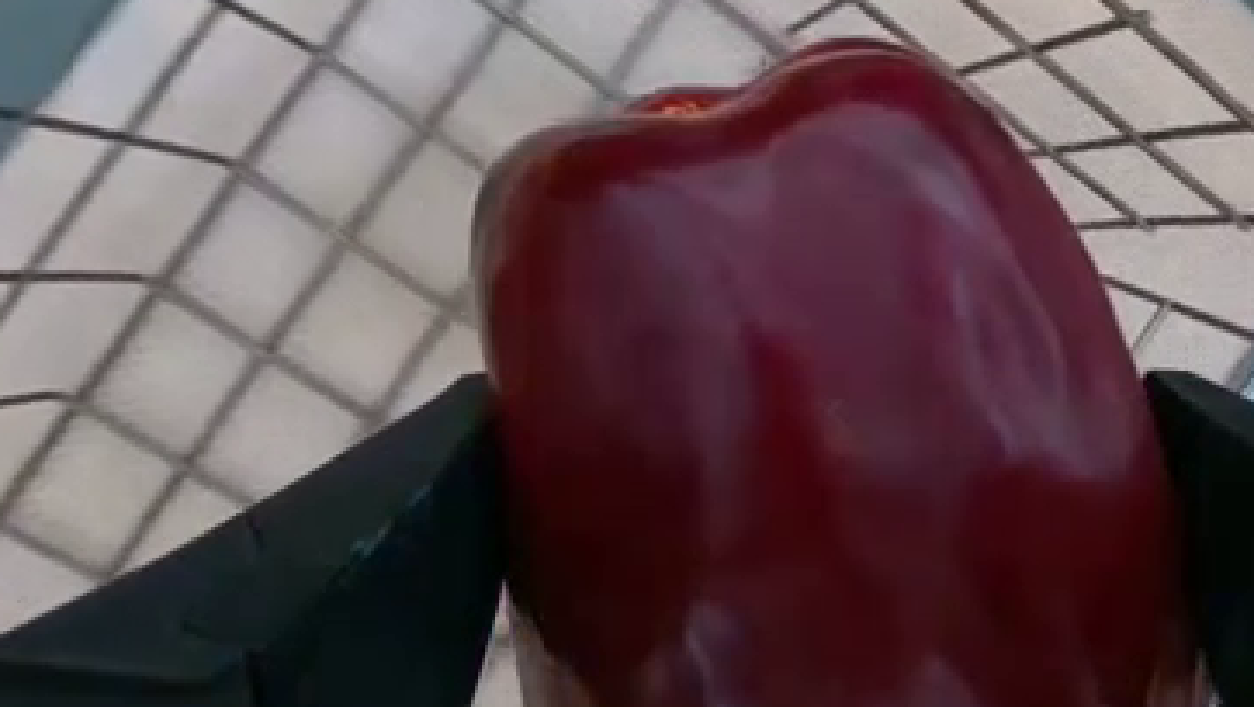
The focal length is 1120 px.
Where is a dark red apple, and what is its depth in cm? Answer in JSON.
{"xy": [812, 424], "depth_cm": 8.3}
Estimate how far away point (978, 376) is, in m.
0.085
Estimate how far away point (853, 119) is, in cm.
8.8
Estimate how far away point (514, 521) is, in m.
0.093
